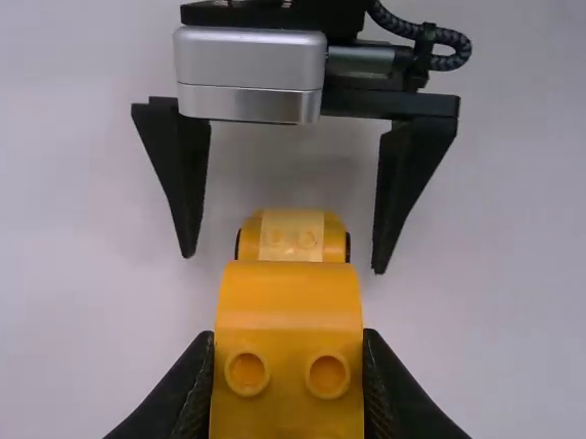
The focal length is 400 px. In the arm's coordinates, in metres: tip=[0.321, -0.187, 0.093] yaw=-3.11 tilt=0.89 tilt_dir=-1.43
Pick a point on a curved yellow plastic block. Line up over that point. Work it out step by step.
Curved yellow plastic block: pixel (289, 303)
Spot straight below the gripper: (279, 355)
Offset right in the picture: about 0.003 m
Offset up in the picture: about 0.010 m
Picture right, in the arm's axes = (cos(yaw), sin(yaw)) = (cos(-3.11), sin(-3.11)) = (-1.000, -0.032)
Picture up, in the arm's axes = (-sin(yaw), cos(yaw)) = (0.032, -1.000)
Move = offset right * picture right + offset up * picture up = 0.003 * (-1.000, -0.032) + 0.010 * (0.032, -1.000) = (-0.003, -0.010) m
New position = tip + move = (0.321, -0.187) + (-0.003, -0.010) = (0.318, -0.197) m
Distance to move = sqrt((-0.003)^2 + (-0.010)^2) = 0.010 m
Lined up to begin with (within 0.02 m)? 0.010 < 0.02, so yes
